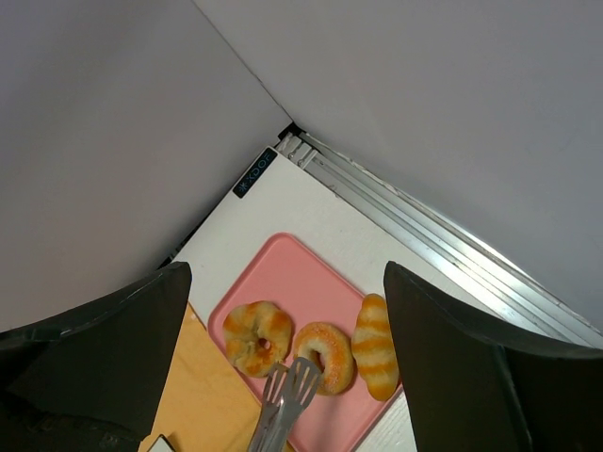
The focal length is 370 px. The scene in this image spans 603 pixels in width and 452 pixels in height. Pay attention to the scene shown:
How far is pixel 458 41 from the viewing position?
225 millimetres

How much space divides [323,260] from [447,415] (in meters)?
0.493

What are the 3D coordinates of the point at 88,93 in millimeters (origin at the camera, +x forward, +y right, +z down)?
(469, -275, -177)

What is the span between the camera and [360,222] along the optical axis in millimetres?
579

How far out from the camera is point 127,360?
0.096m

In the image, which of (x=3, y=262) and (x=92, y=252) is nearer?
(x=3, y=262)

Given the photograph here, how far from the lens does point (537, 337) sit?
80 millimetres

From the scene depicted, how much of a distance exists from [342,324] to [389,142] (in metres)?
0.261

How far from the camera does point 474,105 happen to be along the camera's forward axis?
0.269 m

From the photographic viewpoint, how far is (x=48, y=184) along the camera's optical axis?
0.510 m

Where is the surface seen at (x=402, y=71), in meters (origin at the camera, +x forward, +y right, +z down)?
(0.297, 0.082, -0.130)

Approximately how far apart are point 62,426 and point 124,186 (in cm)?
57.8

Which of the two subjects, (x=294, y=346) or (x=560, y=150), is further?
(x=294, y=346)

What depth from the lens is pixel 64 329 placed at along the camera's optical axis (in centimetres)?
7.9

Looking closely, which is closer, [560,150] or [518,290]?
[560,150]

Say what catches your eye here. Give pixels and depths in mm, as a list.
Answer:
- tray (310,282): 579 mm

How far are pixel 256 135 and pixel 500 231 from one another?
442 mm

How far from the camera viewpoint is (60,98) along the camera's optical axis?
1.491 feet
